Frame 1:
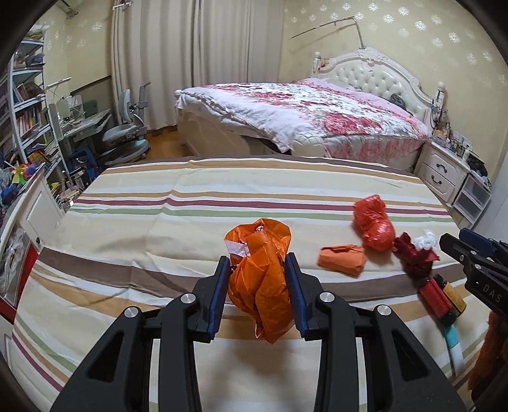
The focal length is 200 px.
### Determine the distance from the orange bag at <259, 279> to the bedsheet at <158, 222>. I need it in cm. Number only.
18.9

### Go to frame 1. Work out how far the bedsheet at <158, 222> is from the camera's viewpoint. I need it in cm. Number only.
23.3

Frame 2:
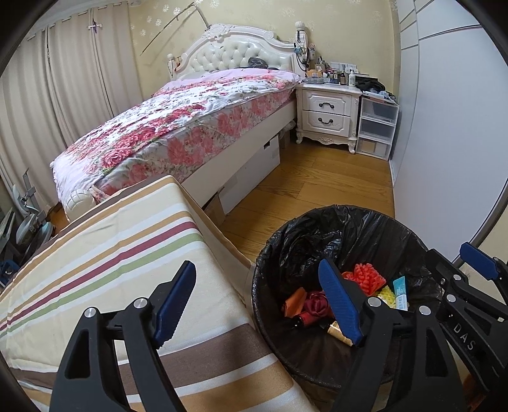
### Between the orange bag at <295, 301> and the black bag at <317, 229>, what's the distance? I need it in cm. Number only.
11.9

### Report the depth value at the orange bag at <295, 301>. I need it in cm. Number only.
27.2

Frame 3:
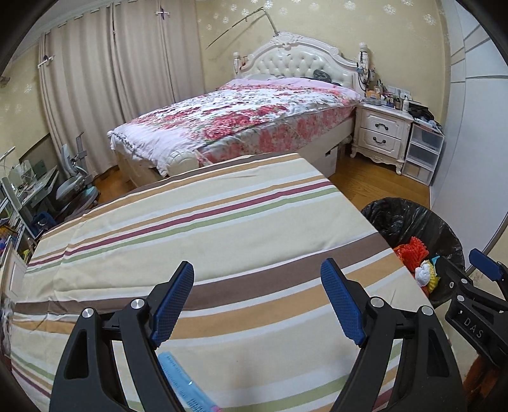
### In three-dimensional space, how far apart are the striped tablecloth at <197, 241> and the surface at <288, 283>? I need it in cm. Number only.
13.1

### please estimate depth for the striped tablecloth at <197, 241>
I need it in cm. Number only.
25.0

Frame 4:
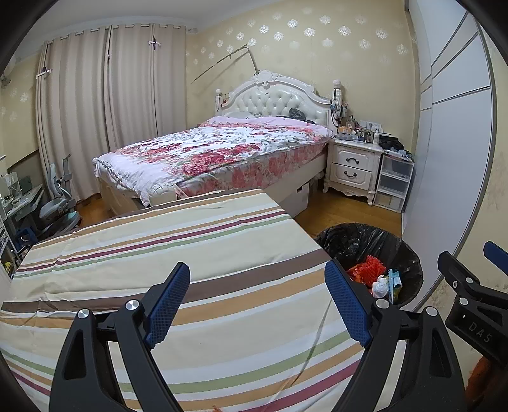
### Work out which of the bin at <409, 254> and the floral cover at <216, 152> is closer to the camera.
bin

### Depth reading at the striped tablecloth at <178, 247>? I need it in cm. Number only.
31.4

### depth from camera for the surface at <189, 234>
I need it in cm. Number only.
34.4

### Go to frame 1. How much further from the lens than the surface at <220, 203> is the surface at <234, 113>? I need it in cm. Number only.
44.3

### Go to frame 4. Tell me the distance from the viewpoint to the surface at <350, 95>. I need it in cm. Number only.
166.6

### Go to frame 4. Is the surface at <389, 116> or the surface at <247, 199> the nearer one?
surface at <247, 199>

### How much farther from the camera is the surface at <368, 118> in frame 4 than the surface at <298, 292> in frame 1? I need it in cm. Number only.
158.2

